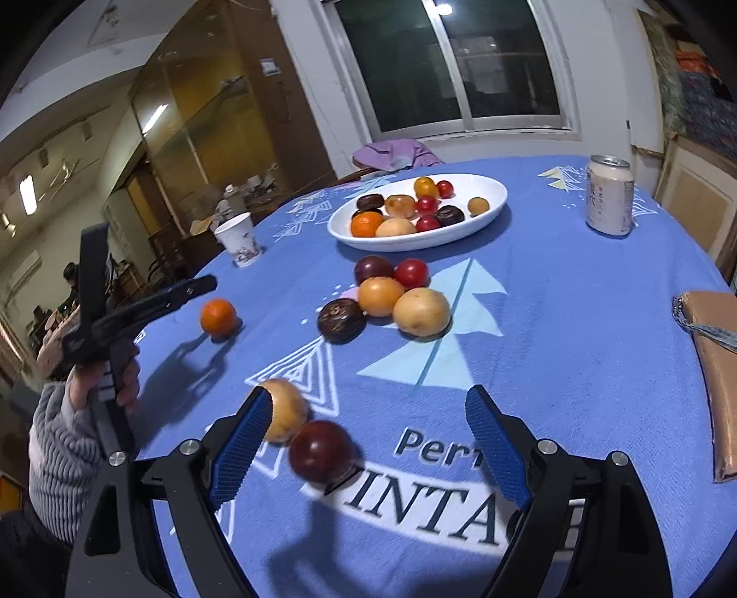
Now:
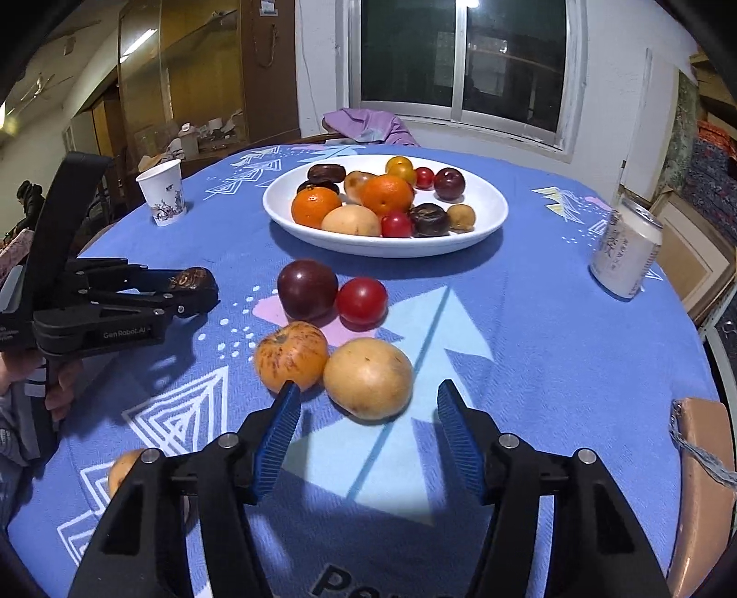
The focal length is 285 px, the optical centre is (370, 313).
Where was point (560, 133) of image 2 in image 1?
[564, 113]
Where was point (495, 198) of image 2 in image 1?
[498, 188]
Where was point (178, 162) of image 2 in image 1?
[248, 215]
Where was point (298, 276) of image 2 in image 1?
[367, 266]
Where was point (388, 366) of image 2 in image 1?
[430, 297]
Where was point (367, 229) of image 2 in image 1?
[407, 231]
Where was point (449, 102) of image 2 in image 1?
[459, 114]
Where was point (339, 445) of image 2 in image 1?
[408, 357]
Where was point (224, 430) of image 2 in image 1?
[330, 366]
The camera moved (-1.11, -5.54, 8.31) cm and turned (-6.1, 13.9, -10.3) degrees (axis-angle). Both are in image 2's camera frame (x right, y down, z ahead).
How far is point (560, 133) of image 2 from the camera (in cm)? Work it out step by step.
Same point in image 1: (564, 113)
Lens distortion: too large to triangulate
Depth by eye ≈ 93.8 cm
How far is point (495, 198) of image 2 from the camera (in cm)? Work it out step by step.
Same point in image 1: (498, 188)
Lens distortion: too large to triangulate
Depth by eye ≈ 27.3 cm
